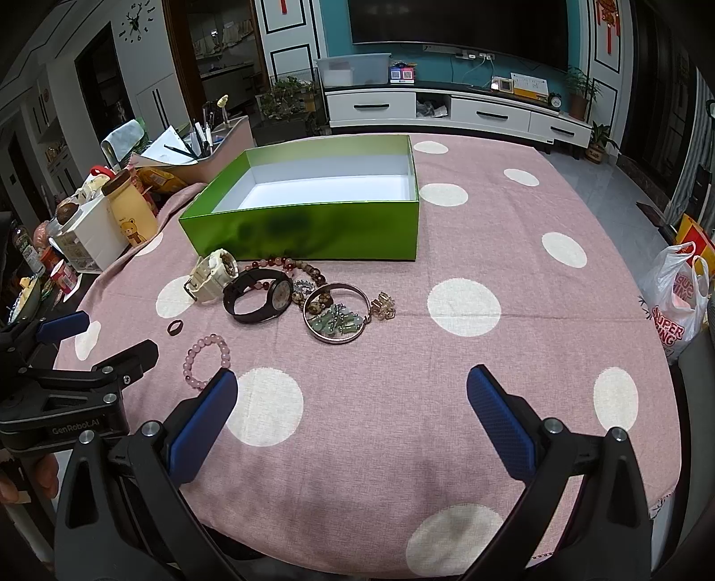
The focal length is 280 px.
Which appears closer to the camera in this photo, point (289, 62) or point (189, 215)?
point (189, 215)

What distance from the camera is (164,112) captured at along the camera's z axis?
1832mm

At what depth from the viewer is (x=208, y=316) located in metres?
0.271

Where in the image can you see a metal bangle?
(338,315)

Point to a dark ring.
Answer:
(175, 327)

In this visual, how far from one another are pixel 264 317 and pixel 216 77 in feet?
11.464

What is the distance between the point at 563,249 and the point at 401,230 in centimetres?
22.9

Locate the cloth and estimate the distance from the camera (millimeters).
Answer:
(492,250), 291 millimeters

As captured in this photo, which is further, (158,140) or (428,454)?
(158,140)

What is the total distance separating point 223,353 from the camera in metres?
0.234

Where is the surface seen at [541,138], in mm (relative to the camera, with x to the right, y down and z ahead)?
(1382, -1118, 1439)

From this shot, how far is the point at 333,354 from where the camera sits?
0.230 m

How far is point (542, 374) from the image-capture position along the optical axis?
189 millimetres

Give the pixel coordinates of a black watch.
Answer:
[259, 297]

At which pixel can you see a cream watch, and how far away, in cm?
(212, 273), 26.2 cm

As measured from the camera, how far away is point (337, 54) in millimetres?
1491

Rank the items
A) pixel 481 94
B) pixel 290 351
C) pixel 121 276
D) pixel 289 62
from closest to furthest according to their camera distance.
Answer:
1. pixel 290 351
2. pixel 121 276
3. pixel 481 94
4. pixel 289 62

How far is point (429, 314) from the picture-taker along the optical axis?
0.245 m

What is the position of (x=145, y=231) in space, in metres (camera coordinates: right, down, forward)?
(-0.379, -0.107, 0.388)

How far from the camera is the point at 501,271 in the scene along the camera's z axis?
26.9 cm

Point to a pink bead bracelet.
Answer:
(208, 360)

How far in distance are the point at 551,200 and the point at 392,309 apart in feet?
1.166

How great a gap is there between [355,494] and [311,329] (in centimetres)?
14.3
